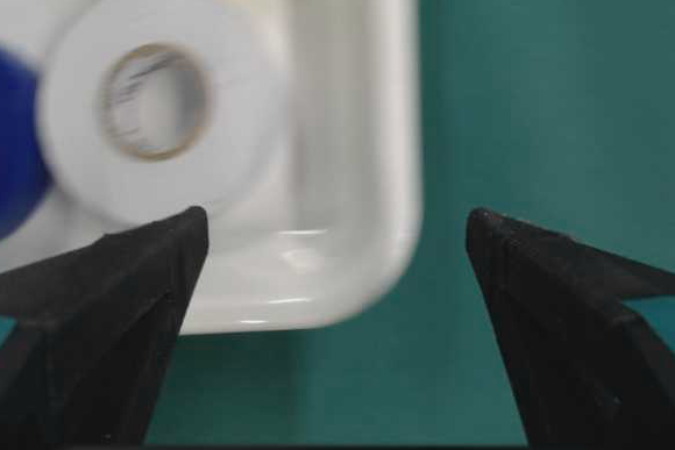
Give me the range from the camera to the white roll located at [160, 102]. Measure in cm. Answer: 24.4
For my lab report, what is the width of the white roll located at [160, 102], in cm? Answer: 7.4
